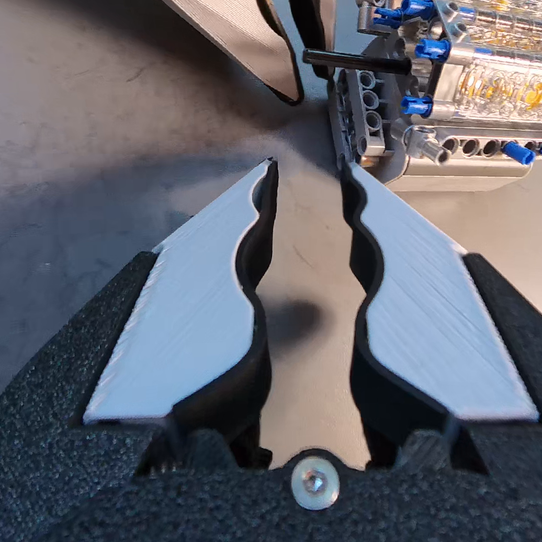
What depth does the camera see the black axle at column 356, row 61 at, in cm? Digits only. 11.9
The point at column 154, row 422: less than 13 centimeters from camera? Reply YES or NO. YES
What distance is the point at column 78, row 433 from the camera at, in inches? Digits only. 2.7
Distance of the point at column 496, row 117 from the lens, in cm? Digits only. 11.8
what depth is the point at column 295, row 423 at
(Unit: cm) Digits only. 14.9
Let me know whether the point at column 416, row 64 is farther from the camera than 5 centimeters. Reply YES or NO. YES
